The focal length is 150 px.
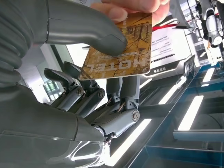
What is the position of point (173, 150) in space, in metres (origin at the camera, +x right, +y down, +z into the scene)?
(0.861, 0.925, 2.014)

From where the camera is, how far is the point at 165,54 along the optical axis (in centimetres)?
619.2

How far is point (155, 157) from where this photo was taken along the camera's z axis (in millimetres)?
2136

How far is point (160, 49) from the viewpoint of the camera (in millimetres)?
6224

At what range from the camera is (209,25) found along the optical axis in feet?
4.839

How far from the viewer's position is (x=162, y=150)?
2.072 meters

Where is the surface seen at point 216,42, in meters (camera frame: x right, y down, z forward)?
(1.105, -0.439, 1.495)

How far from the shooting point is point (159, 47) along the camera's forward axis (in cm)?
622.0

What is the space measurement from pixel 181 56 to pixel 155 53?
1050 mm

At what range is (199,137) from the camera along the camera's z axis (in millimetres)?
2065

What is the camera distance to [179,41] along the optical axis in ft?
19.135

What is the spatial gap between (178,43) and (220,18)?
15.621 ft

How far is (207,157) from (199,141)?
0.853ft

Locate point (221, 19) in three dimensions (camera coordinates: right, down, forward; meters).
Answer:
(1.136, -0.673, 1.471)

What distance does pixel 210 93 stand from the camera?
357.8 centimetres

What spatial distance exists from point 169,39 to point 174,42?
276 millimetres
